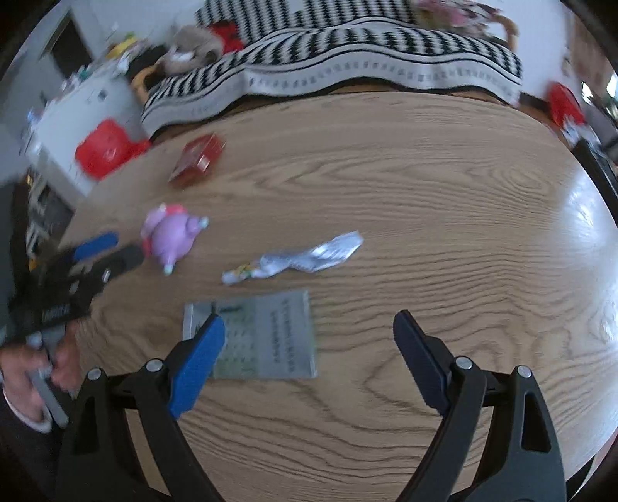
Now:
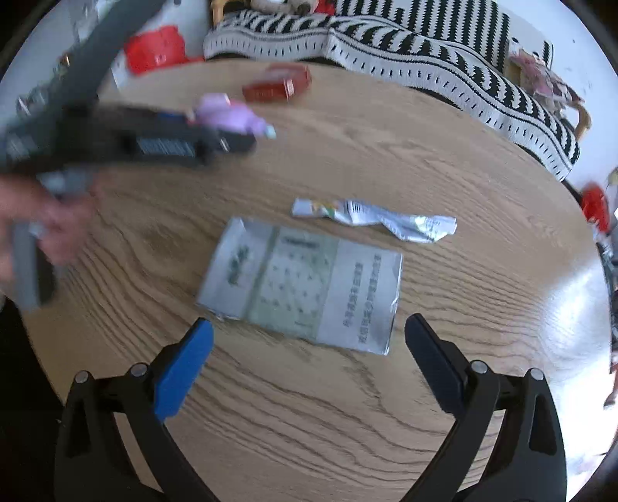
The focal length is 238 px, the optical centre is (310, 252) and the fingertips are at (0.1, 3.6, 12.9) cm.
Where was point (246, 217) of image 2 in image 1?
[194, 301]
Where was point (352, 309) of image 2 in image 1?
[277, 348]
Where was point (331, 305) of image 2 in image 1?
[261, 350]
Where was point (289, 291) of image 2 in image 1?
[232, 348]
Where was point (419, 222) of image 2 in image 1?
[320, 251]
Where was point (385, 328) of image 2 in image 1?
[306, 356]
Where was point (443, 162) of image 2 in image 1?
[353, 165]
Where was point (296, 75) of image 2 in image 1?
[206, 146]
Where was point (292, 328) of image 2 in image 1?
[241, 374]
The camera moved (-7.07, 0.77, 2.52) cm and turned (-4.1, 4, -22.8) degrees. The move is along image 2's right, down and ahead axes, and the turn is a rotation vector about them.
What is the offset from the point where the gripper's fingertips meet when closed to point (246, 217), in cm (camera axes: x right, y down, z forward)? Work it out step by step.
Match in image 1: (194, 301)
Lens distortion: too large to triangulate
Estimated depth ≈ 15.4 cm
Right of the camera ≈ -4.3 cm
Down from the camera ≈ -2.4 cm
Offset = (right, down, depth) - fingertips = (-4.3, -2.4, 15.4) - (0.1, 3.6, 12.9) = (-4.4, -6.0, 2.5) cm
Would closing now pinch that exact spot? no
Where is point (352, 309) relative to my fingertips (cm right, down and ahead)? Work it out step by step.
Match in image 1: (277, 348)
Lens distortion: small
Without the rotation = (277, 348) rotated by (4.1, -4, 22.8) degrees = (230, 307)
Shift in x = 230 - 352 = -122 px
Pixels from centre = 230 - 310 = -80 px
Depth = (focal length * move right - pixels from centre * move ahead) / shift = (238 * (-7.07) - (-80) * 2.52) / (-122) = (-1682.66 - (-201.6)) / (-122) = -1481.06 / (-122) = 12.1 cm
Right of the camera = (x - centre x) * depth / focal length = (352 - 310) * 12.1 / 238 = 2.1 cm
Down from the camera = (y - centre y) * depth / focal length = (309 - 252) * 12.1 / 238 = 2.9 cm
Offset = (right, down, depth) - fingertips = (2.1, 2.9, 12.1) - (0.1, 3.6, 12.9) = (2.0, -0.7, -0.8) cm
Would closing now pinch that exact spot? maybe
